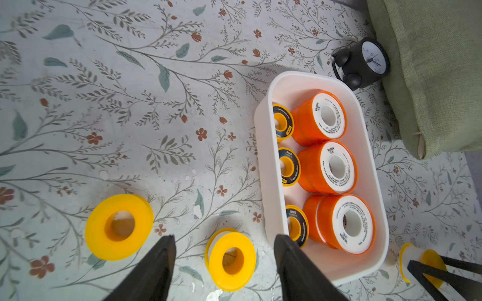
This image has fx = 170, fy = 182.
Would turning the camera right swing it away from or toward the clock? Toward
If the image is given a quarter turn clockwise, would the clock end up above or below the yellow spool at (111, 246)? Below
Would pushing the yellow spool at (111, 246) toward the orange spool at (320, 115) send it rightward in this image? Yes
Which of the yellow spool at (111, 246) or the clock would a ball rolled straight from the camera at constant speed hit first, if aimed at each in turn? The yellow spool
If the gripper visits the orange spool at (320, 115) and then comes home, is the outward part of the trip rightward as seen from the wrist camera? Yes
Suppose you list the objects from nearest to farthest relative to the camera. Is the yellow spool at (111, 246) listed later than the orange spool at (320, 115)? No
